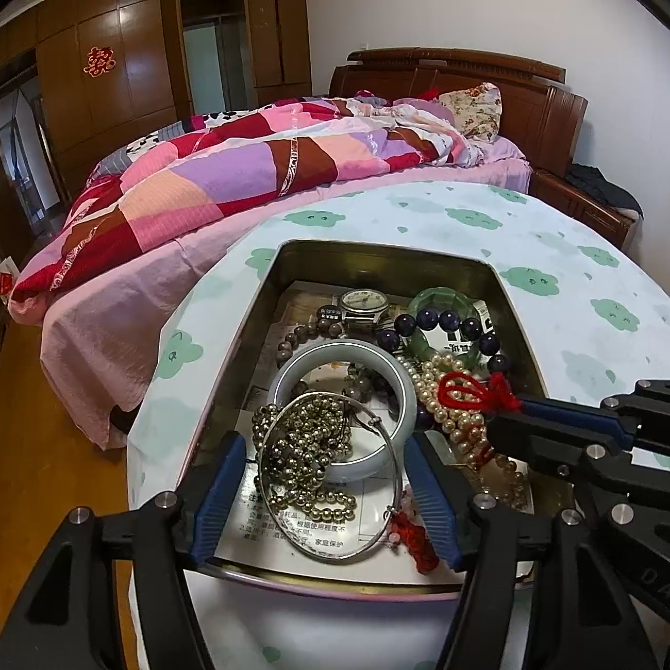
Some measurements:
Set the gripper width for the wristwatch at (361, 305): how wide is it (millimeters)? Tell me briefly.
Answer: The wristwatch at (361, 305) has a width of 29 mm.
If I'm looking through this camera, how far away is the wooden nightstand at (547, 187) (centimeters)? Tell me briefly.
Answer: The wooden nightstand at (547, 187) has a depth from the camera of 101.8 cm.
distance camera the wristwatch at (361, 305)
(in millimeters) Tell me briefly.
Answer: The range from the camera to the wristwatch at (361, 305) is 201 mm.
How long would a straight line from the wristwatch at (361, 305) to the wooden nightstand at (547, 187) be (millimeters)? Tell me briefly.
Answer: Straight-line distance, the wristwatch at (361, 305) to the wooden nightstand at (547, 187): 1479 mm.
